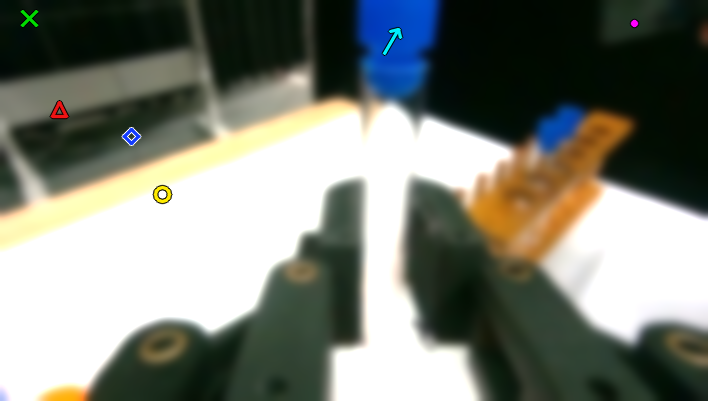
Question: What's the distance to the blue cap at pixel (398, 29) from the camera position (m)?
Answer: 0.064 m

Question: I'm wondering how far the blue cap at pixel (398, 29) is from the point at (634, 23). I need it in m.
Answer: 0.210 m

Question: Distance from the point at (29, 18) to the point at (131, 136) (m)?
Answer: 0.559 m

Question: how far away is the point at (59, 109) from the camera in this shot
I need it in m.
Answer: 1.388 m

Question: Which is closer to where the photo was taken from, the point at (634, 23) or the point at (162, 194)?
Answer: the point at (634, 23)

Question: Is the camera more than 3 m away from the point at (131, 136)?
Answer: no

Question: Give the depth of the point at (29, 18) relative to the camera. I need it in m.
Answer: 1.435 m

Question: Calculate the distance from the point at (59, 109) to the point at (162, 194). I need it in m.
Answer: 1.389 m

